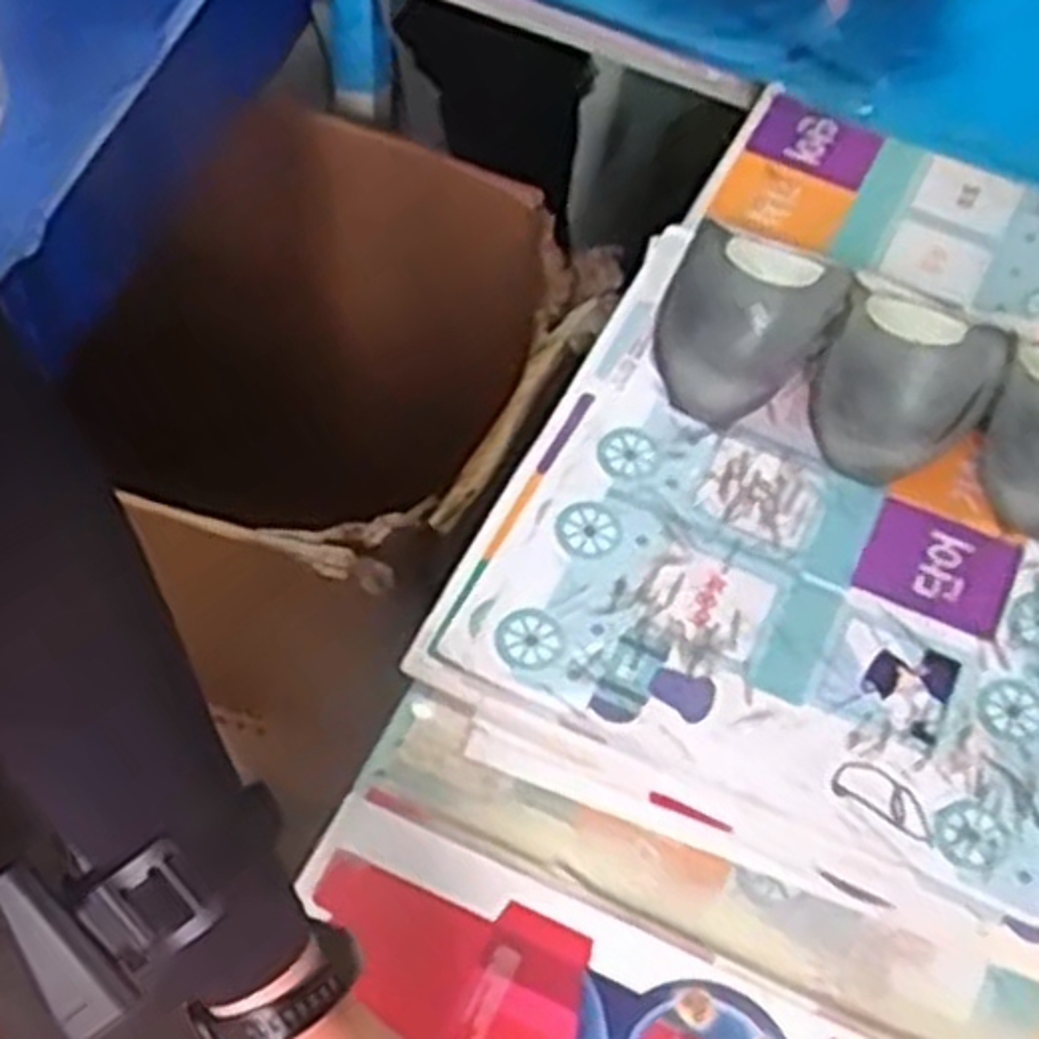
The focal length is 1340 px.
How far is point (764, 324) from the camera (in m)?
0.865
